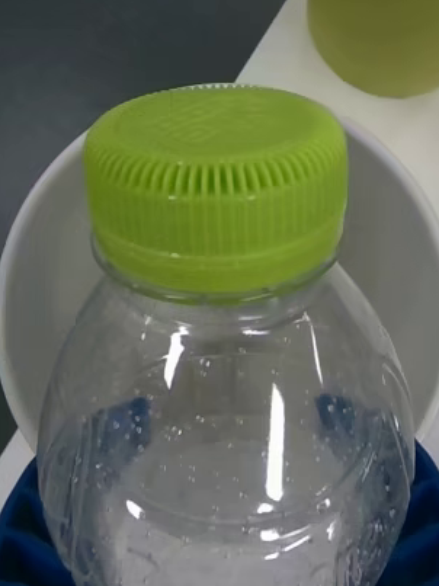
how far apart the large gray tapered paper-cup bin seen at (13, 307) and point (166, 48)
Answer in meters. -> 1.10m
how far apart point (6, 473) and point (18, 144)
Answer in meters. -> 0.94m
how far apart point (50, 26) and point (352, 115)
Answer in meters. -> 1.00m
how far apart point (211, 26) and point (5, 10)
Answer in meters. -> 0.47m
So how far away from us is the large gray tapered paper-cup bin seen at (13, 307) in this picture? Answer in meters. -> 0.26m
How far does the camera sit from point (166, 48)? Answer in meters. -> 1.22m
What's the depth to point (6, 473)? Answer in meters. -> 0.48m
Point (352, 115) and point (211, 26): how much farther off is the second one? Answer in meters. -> 0.72m
